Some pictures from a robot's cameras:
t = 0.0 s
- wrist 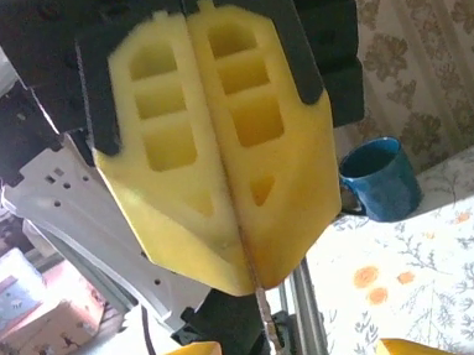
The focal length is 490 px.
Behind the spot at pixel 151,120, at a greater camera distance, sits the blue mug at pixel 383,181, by 48.8 cm.
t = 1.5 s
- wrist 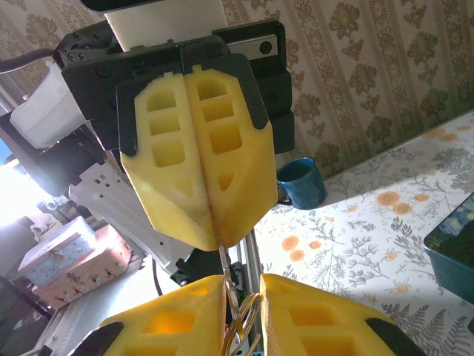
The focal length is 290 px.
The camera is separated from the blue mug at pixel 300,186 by 59.6 cm.
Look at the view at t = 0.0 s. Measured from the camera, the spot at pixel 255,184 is 9.6 cm away.
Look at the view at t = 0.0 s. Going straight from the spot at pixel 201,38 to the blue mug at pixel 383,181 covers 51.8 cm.
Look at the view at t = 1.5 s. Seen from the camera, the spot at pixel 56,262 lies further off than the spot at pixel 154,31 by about 62.0 cm.
